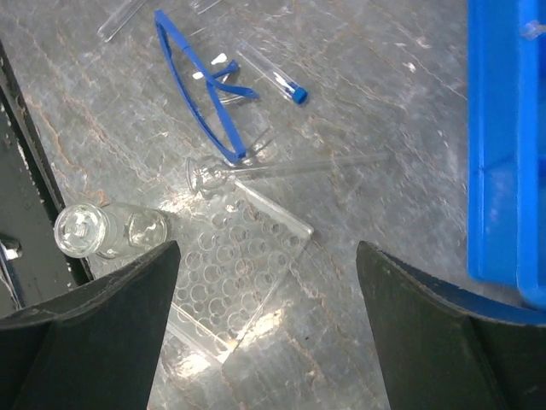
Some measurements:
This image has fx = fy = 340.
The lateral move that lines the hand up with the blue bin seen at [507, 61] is 0.154 m to the right.
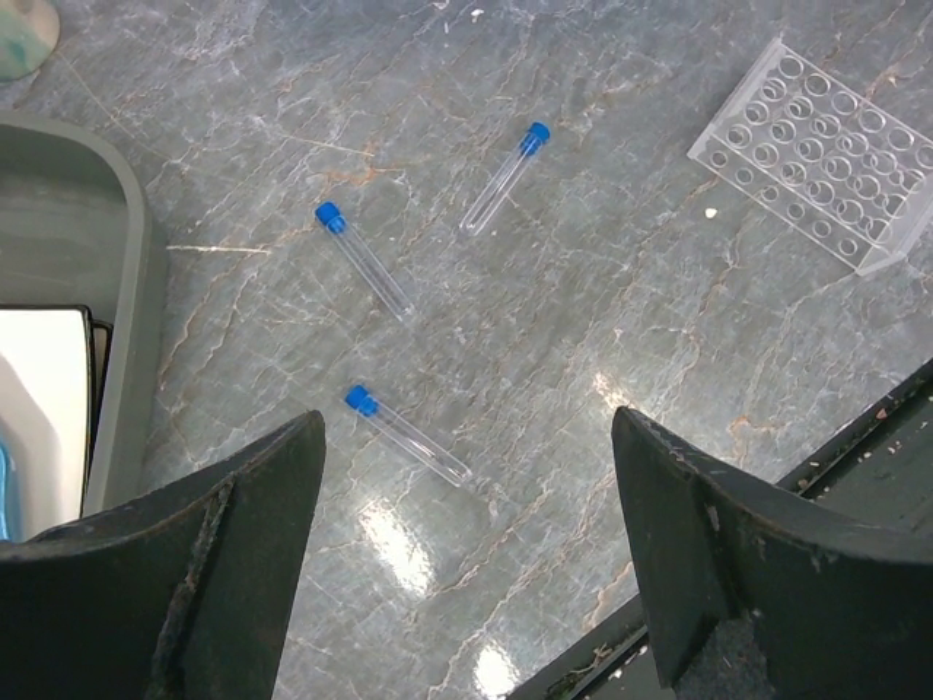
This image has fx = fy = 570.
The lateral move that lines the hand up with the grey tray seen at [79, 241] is 0.242 m to the left.
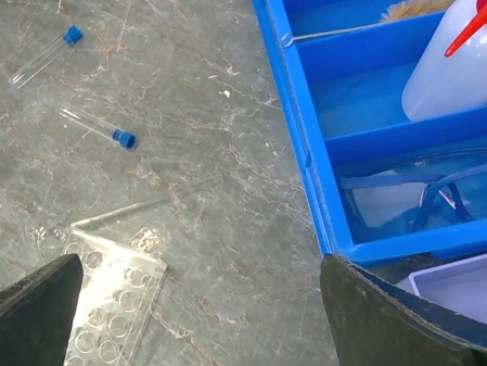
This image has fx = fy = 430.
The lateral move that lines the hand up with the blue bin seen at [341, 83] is 0.124 m to the right.
